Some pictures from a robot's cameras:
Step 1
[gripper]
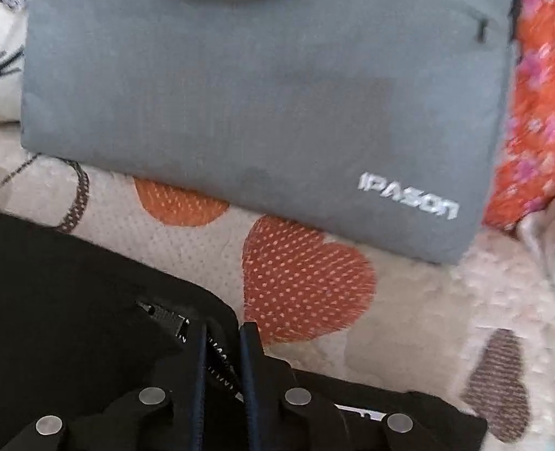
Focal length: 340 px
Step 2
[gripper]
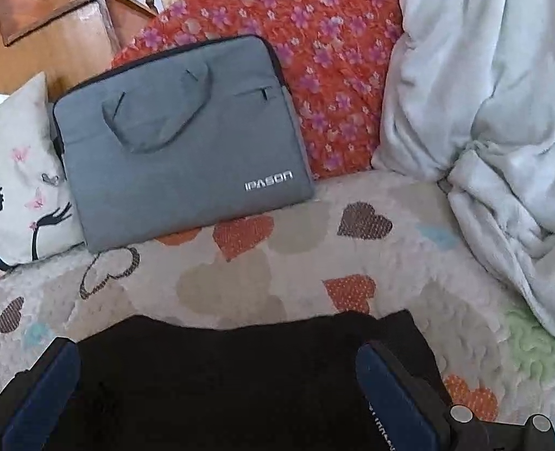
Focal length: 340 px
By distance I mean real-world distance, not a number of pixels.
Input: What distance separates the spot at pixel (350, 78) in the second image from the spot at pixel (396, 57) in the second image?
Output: 3.7 inches
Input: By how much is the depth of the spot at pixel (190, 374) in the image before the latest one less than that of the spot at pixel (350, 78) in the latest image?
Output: 18.1 inches
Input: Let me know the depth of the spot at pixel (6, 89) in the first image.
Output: 8.6 inches
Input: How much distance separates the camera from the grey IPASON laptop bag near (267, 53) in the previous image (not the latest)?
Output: 7.5 inches
